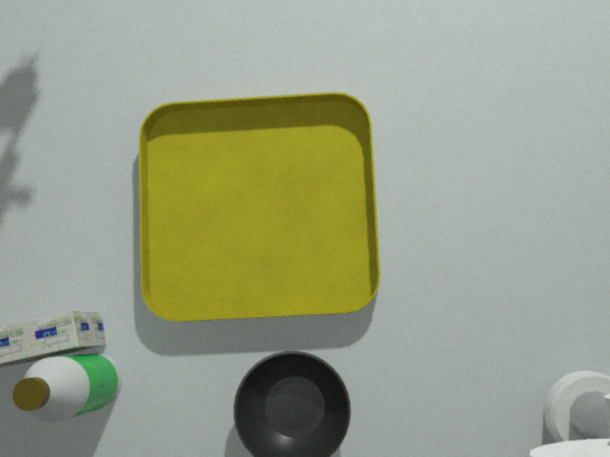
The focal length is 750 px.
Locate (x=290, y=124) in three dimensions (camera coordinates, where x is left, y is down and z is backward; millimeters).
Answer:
(16, -123, -883)

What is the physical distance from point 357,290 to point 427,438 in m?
0.181

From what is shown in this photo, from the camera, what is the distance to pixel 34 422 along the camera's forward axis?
2.836 ft

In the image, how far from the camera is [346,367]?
2.767 feet

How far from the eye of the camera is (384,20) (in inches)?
35.17

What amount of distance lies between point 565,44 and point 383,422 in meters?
0.487

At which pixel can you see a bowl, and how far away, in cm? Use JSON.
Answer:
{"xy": [291, 407], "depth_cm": 83.9}

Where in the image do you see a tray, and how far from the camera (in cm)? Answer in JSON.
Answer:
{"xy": [258, 208], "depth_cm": 87.3}

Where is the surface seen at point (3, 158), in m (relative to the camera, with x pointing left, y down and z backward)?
(0.362, -0.084, -0.909)

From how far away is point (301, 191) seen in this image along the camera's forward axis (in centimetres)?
87.1

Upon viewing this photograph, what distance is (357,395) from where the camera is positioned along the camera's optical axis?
2.751ft

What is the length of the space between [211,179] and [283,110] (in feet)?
0.388

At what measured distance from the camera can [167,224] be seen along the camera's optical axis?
879 mm

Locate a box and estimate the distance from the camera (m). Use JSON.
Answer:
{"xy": [12, 345], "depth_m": 0.790}

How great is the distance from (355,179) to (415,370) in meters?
0.228

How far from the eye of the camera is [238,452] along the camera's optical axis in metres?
0.841

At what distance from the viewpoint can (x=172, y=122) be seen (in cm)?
89.5
